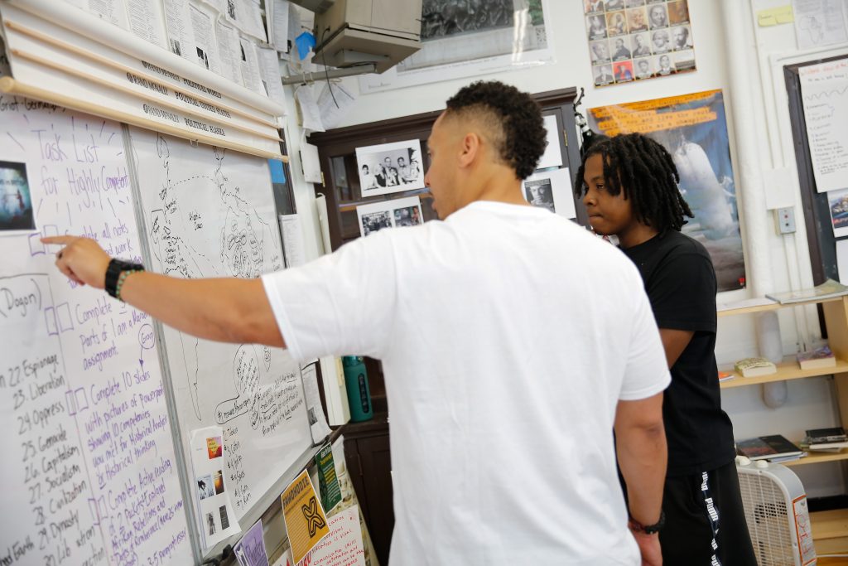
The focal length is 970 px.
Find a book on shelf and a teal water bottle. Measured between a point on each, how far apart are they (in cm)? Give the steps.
Book on shelf: pixel (768, 448), depth ≈ 379.8 cm
Teal water bottle: pixel (357, 388), depth ≈ 381.5 cm
Offset in the image plane ≈ 163.0 cm
Depth offset = 381.5 - 379.8 = 1.7 cm
Total distance = sqrt(offset in the image plane^2 + depth offset^2) = sqrt(163.0^2 + 1.7^2) = 163.0 cm
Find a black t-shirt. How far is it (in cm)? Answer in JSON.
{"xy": [696, 362], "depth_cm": 244.7}
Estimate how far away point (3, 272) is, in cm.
194.8
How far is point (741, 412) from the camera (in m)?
4.033
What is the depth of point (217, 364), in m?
2.542
